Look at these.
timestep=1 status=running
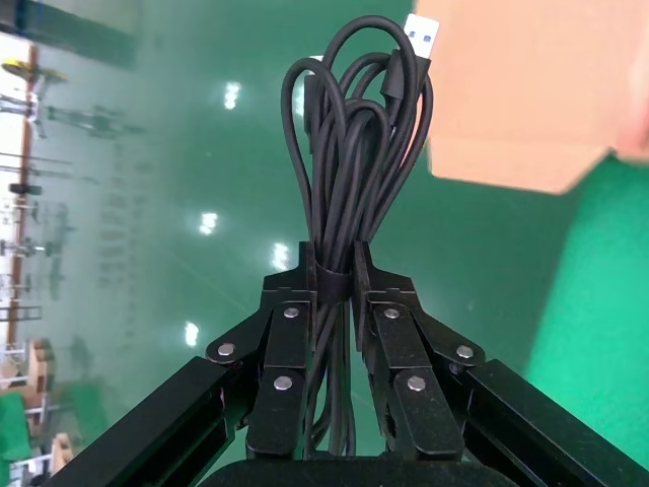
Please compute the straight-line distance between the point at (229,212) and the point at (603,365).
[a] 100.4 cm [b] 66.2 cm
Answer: b
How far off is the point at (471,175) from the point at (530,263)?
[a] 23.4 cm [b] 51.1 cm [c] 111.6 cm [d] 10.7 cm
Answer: d
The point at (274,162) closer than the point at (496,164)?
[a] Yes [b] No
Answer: b
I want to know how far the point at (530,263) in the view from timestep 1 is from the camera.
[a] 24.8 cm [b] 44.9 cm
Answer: b
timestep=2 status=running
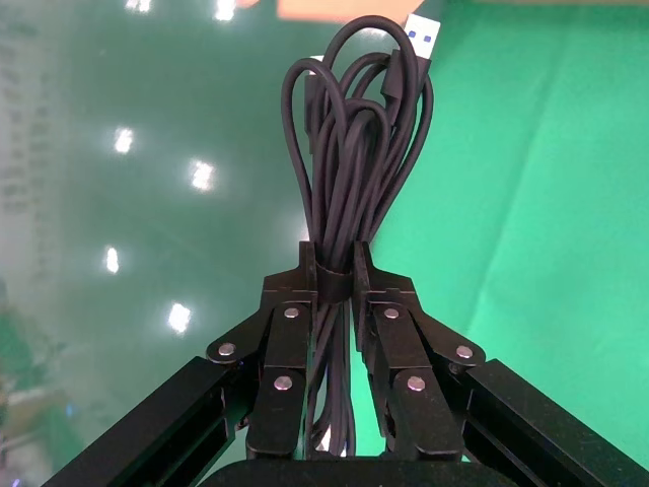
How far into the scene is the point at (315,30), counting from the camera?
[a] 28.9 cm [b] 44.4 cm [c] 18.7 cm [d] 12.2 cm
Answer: b
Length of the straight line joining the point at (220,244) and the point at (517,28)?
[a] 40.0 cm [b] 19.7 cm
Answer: a
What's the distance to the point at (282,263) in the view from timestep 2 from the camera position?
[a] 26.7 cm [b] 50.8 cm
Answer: b
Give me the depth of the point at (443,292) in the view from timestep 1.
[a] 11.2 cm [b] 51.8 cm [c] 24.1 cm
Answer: b
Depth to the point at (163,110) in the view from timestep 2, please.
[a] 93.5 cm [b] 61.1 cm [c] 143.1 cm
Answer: b
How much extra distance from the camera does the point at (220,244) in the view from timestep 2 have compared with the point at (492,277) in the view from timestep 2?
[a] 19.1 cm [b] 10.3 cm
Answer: a
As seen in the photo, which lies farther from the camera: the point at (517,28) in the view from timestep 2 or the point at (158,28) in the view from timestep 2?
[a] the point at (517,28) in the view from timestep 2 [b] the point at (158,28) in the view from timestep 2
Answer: b
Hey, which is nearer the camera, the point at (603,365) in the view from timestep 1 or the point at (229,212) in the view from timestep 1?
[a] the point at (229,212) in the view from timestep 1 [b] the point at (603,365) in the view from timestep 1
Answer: b
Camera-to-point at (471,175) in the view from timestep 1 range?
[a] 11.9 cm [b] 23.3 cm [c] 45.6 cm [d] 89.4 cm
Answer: c
